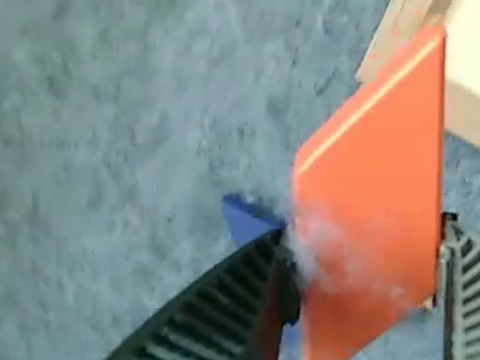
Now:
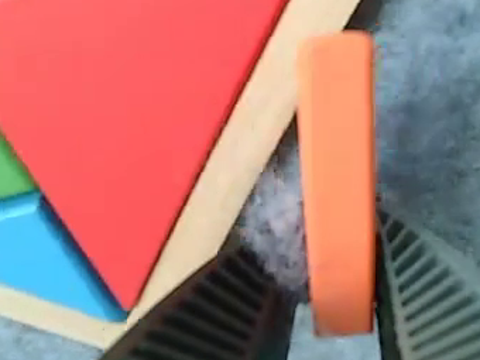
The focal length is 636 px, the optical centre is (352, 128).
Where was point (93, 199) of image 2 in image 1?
out of view
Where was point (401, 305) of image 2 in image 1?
on the gripper
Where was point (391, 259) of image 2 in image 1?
on the gripper
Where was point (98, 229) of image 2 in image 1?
out of view
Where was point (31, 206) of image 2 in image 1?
out of view
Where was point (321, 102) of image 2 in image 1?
out of view
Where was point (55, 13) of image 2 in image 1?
out of view
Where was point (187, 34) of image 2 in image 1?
out of view
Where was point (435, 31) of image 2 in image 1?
out of view
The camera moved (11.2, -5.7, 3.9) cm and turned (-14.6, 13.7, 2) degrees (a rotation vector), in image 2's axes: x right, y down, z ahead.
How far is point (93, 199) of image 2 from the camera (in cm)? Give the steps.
Match in image 1: out of view, so can't triangulate
Estimated depth ≈ 11.8 cm
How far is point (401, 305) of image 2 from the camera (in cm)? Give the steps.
Match in image 1: it moves with the camera, so can't triangulate
Estimated depth ≈ 9.5 cm
